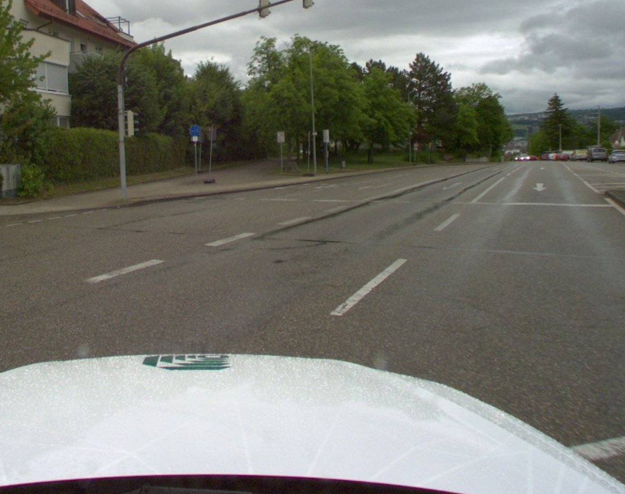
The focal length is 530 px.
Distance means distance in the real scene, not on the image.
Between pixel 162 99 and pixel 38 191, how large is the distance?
60.7 ft

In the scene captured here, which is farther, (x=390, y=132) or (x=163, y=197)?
(x=390, y=132)

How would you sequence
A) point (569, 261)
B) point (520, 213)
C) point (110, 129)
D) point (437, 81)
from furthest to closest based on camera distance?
point (437, 81)
point (110, 129)
point (520, 213)
point (569, 261)

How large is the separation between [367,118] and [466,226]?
127 feet

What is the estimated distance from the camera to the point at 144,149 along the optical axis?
91.9 feet

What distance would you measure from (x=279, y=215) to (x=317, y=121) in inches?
1212

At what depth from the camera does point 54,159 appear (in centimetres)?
1833

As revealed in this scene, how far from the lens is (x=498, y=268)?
24.6ft

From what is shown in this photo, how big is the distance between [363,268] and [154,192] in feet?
47.1

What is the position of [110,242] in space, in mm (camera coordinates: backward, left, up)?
(-9082, 3638, 12)

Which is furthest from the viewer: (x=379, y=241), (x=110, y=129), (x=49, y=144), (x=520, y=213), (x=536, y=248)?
(x=110, y=129)

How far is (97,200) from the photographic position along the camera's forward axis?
16.6 m

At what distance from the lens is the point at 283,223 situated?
462 inches

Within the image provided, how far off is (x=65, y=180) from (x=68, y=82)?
8.66 m

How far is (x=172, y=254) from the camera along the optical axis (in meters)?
8.03

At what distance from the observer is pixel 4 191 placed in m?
15.1

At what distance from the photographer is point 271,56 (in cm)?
3669

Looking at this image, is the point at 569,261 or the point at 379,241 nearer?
the point at 569,261

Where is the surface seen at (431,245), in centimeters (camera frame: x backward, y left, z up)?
(-911, -174, 7)

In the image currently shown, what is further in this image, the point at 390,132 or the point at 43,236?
the point at 390,132

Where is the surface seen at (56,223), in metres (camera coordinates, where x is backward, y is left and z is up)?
(-11.66, 6.10, 0.45)

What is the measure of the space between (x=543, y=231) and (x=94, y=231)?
8.46m

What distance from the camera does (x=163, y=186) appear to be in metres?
23.4
